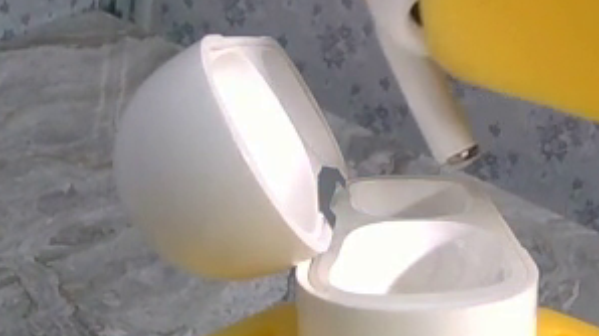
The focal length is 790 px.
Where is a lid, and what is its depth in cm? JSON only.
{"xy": [228, 155], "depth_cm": 6.9}
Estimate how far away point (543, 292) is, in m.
0.560
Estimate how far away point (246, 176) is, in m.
0.068
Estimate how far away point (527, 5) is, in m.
0.077
